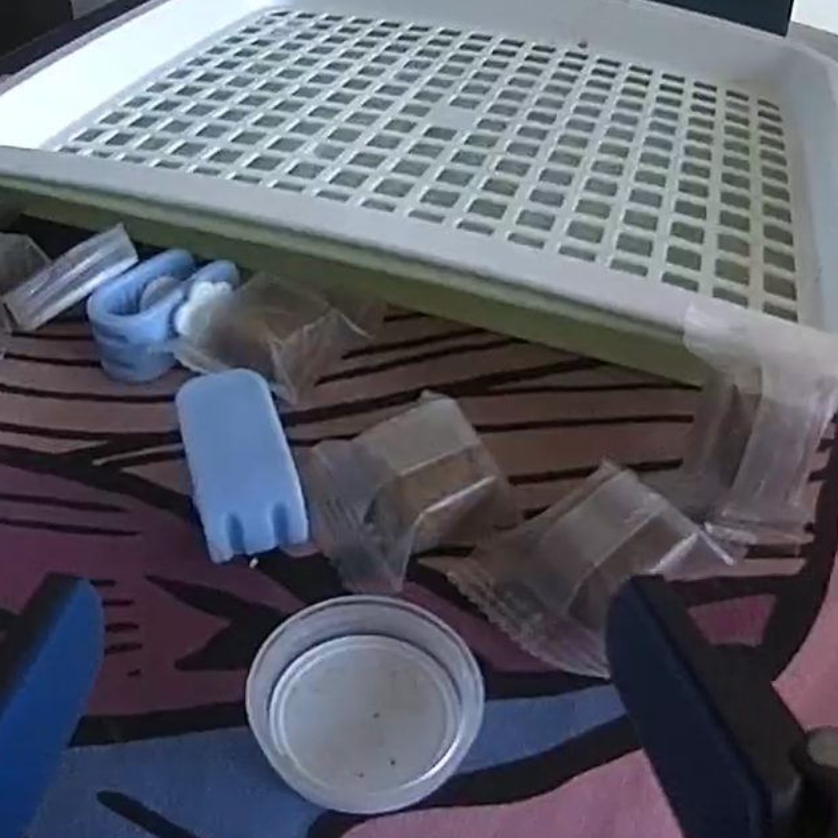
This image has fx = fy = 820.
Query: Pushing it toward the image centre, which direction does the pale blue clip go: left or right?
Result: right
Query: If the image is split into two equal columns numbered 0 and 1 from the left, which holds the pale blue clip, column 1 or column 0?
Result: column 0
